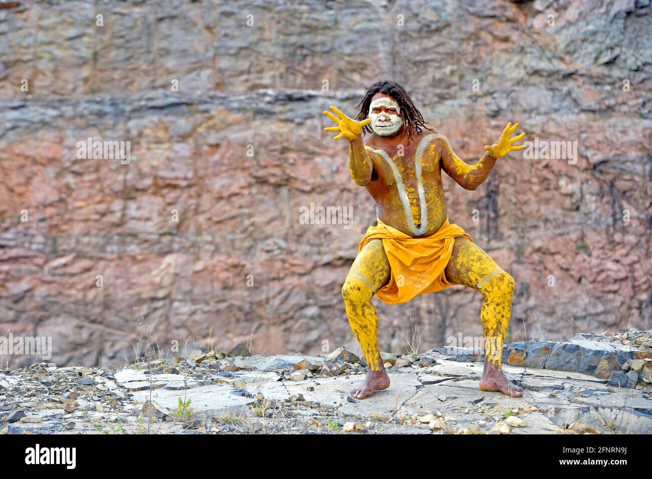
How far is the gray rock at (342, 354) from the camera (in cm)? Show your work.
Edges: (326, 356), (359, 360)
True span ≈ 29.0 cm
Span in the image = √((359 - 326)² + (360 - 356)²) = 33 px
Focal length ≈ 670 px
Depth = focal length × true span / span in the image = 670 × 29.0 / 33 = 588.8 cm
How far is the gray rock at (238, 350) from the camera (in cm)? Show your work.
Edges: (227, 354), (251, 354)
True span ≈ 24.0 cm
Span in the image = 251 - 227 = 24 px
Depth = focal length × true span / span in the image = 670 × 24.0 / 24 = 670.0 cm
